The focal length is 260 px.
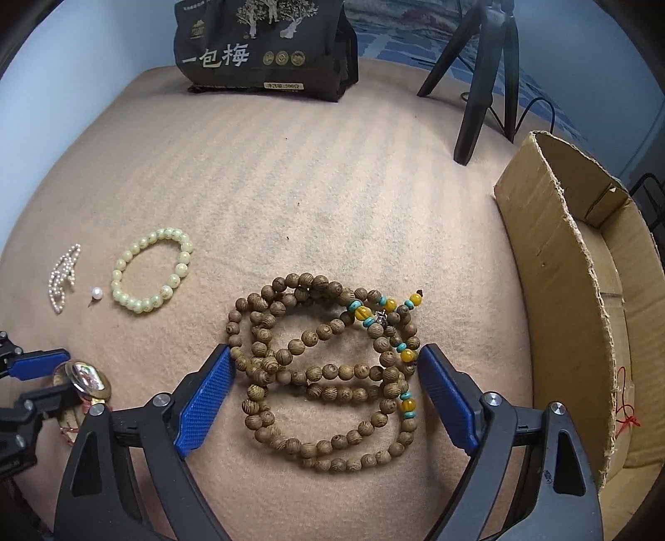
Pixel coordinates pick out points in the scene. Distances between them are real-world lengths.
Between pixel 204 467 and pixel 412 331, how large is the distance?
4.64 inches

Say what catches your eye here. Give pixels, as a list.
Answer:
- watch (84,377)
- open cardboard box (549,258)
- black bag (265,50)

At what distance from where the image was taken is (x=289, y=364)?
0.354ft

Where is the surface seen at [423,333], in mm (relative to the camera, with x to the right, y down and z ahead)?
(46, 27, 114)

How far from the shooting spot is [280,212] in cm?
14.5

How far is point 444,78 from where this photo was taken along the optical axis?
0.893 feet

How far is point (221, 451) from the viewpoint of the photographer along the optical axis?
0.089 meters

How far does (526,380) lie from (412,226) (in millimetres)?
112

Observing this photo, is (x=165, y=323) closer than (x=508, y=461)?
No

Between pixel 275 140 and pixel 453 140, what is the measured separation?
15.7 cm

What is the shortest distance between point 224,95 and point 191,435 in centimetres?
32.1

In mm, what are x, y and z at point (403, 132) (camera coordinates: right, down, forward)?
(65, -124, 188)

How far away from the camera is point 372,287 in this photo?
124 millimetres

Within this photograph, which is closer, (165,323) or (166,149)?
(165,323)

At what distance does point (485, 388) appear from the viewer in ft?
0.328

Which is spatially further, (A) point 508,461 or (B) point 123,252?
(B) point 123,252

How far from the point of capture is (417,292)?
0.120m

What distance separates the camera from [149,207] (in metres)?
0.151
